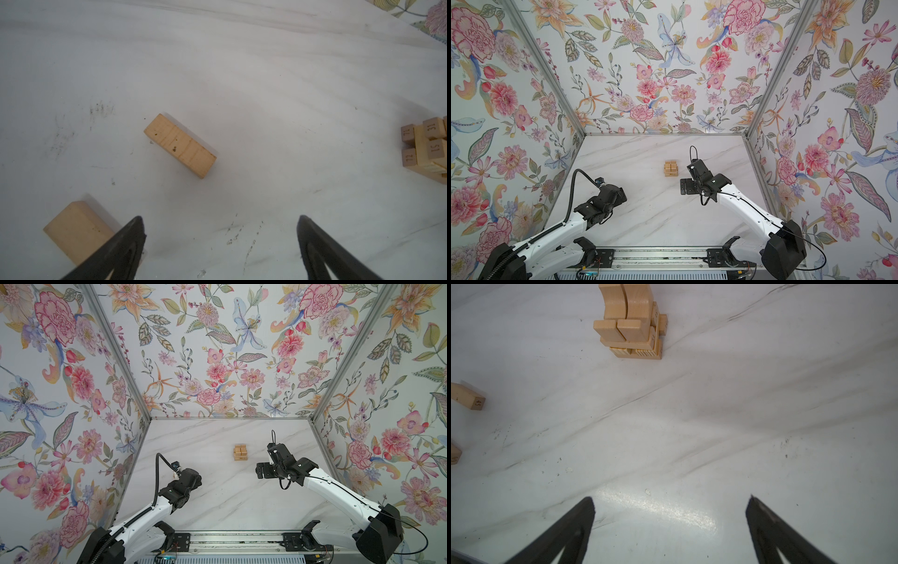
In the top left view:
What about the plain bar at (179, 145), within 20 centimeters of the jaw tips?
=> Yes.
